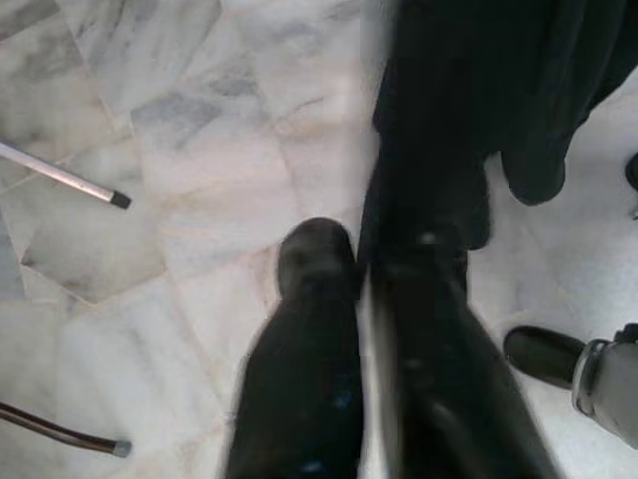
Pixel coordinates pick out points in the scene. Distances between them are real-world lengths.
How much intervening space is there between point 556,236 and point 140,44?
0.811m

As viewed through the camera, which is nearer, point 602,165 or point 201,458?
point 602,165

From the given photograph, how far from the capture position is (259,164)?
0.795 metres

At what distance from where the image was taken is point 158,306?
81.1 cm

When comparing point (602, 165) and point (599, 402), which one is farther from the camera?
point (602, 165)

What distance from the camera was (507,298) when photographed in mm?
651

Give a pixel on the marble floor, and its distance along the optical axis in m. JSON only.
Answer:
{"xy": [185, 179], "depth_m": 0.830}

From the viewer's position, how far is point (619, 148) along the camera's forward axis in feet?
2.097

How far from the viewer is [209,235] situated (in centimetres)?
80.2

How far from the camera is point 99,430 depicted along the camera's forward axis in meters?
0.813

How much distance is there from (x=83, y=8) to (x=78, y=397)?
760mm

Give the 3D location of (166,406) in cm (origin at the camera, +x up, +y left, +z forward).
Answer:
(-27.7, 25.1, 78.3)

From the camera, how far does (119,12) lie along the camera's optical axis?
0.921 m

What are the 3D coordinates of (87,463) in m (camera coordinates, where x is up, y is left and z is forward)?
(-0.383, 0.395, 0.810)

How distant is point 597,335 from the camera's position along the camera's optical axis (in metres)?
0.616

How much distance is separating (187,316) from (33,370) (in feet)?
1.088

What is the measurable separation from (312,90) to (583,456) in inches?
26.18

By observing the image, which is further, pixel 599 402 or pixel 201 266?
pixel 201 266
